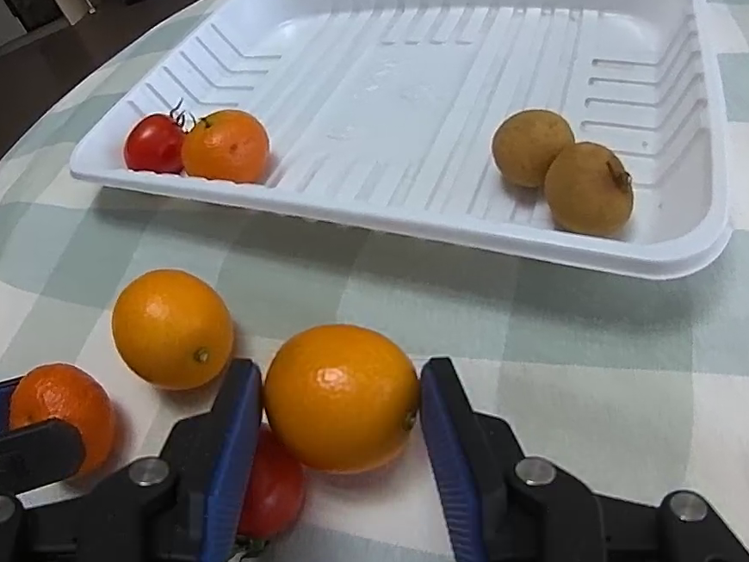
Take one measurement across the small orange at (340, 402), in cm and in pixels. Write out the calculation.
Actual size ≈ 3.4 cm
Endpoints: (340, 324), (340, 472)
Size in the image = 472 − 324 = 148 px
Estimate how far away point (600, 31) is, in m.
0.223
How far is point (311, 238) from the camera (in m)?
0.189
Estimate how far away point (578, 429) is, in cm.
11.7
